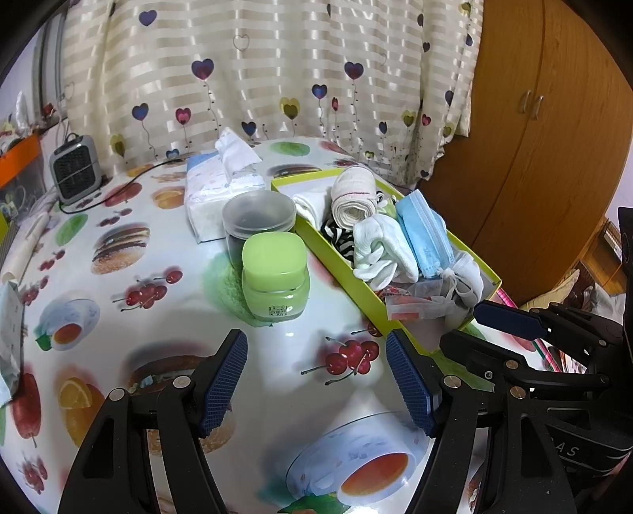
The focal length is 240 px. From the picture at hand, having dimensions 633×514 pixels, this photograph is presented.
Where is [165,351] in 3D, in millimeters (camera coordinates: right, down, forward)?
(-127, 70, 168)

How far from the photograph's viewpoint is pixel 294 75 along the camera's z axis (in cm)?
53.0

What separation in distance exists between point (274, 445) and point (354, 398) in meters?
0.07

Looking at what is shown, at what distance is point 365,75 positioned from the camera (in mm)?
599

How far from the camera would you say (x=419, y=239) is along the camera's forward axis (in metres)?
0.21

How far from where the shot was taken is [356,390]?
169 millimetres

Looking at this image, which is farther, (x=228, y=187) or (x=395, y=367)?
(x=228, y=187)

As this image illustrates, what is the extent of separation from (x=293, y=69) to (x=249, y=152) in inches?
19.82

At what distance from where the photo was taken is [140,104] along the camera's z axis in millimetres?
380

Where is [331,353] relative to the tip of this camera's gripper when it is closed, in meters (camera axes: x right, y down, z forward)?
(0.013, 0.034, 0.059)

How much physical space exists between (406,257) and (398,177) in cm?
89.3

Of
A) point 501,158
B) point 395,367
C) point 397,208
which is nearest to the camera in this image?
point 395,367

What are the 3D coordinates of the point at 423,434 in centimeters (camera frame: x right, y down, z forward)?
(8.2, 12.7, 14.1)

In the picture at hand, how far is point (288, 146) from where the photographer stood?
503 mm

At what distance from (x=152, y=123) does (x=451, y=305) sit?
0.71 m

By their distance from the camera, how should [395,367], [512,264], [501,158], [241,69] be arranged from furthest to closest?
[512,264]
[501,158]
[241,69]
[395,367]

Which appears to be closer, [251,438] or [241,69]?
[251,438]

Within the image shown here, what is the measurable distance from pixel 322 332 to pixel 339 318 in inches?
0.82

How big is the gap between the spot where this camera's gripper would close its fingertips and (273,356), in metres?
0.07

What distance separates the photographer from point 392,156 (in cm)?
86.5

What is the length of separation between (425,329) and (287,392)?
0.408 feet

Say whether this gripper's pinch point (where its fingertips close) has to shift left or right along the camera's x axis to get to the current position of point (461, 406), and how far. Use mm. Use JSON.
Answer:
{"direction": "right", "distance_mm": 46}

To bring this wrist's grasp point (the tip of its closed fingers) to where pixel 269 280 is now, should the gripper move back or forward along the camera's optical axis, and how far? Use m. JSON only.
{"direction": "forward", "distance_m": 0.035}

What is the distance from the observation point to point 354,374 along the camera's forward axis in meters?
0.18

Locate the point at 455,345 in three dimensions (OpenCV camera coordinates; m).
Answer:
(0.080, 0.044, 0.117)

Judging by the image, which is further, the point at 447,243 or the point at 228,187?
the point at 228,187

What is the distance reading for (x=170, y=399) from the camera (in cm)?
6.1
